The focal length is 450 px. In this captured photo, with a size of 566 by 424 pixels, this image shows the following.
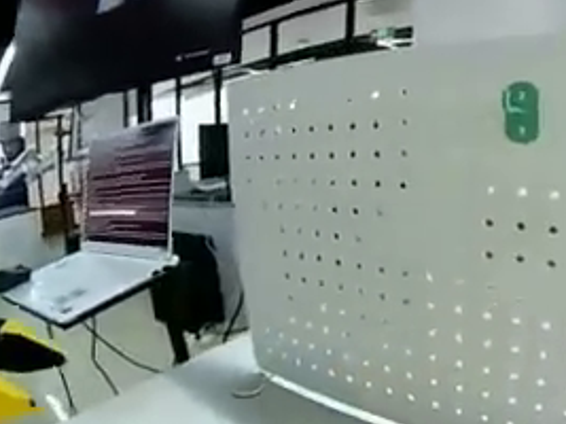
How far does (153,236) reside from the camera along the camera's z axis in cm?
78.8

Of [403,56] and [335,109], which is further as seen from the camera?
[335,109]

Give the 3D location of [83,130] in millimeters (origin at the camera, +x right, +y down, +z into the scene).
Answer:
(-2196, -859, 4416)

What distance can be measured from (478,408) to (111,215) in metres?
0.771

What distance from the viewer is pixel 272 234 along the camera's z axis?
49.9cm

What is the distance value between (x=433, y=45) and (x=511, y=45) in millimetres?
65

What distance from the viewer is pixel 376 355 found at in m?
0.417

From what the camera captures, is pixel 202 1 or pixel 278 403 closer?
pixel 278 403

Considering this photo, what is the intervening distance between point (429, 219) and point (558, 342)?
5.66 inches

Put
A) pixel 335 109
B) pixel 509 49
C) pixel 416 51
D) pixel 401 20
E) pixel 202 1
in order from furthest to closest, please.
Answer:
pixel 401 20 > pixel 202 1 > pixel 335 109 > pixel 416 51 > pixel 509 49

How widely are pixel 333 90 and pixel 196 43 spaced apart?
0.345 metres

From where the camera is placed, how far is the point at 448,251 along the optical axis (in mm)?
340

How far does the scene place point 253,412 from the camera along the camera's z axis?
19.42 inches

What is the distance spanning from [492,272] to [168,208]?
1.919 ft

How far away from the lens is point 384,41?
146.76 inches

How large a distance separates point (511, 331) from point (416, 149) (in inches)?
6.56

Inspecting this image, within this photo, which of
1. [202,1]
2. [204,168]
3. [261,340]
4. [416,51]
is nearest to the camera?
[416,51]

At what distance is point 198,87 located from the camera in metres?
5.968

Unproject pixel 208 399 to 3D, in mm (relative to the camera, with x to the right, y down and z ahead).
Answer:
(-108, 228, 534)

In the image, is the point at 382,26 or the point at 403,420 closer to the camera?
the point at 403,420

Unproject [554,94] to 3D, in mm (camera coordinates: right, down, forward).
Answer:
(178, -86, 258)

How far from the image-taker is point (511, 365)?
1.021ft

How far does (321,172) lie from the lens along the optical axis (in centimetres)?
42.9
